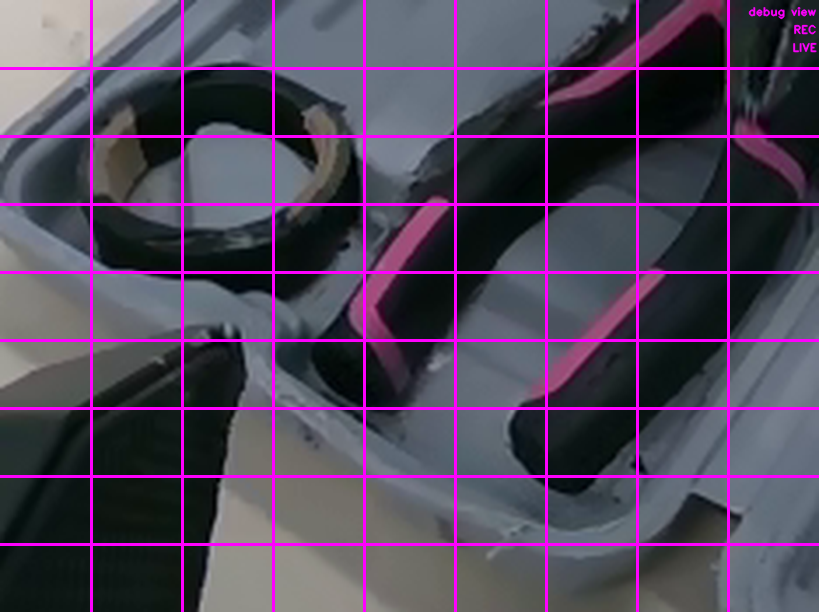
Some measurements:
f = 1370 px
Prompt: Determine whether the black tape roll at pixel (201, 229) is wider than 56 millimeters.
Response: No

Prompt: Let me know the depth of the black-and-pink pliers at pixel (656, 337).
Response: 187 millimeters

